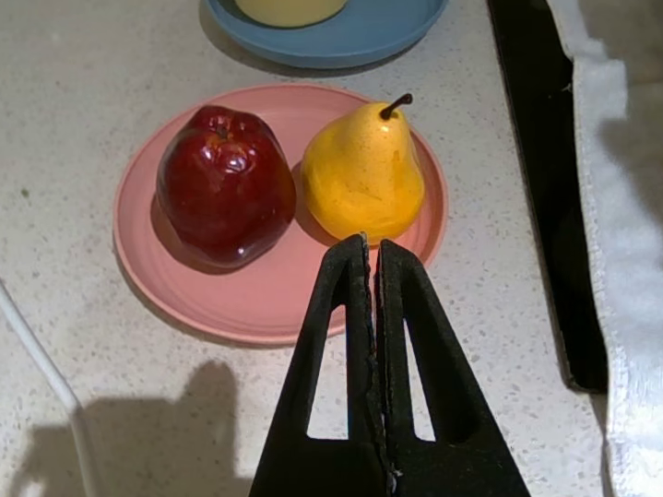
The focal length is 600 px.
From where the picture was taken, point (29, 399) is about 31.7 cm away.
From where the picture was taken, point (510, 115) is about 46.4 cm away.
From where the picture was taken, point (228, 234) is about 32.0 cm away.
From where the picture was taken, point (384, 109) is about 31.3 cm away.
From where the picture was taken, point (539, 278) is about 37.4 cm away.
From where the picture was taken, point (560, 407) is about 32.6 cm away.
